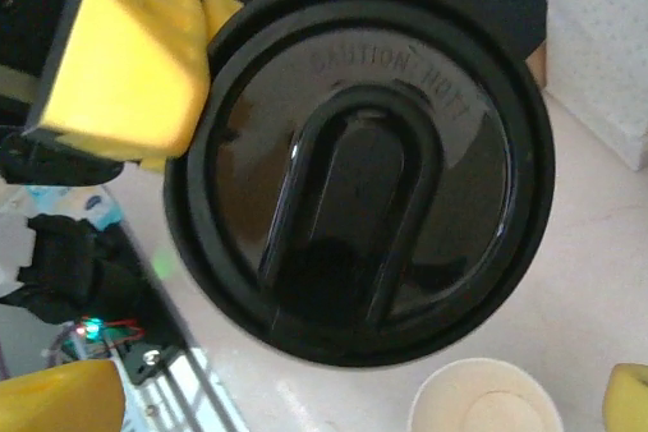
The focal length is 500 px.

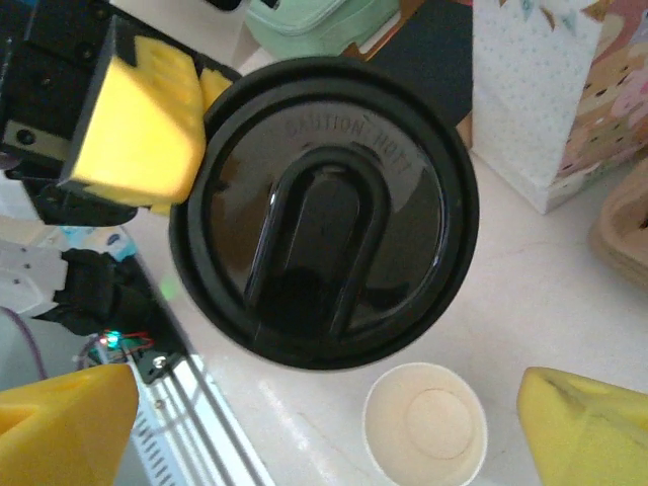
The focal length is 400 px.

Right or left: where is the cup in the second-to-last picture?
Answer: right
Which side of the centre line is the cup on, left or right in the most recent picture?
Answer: right
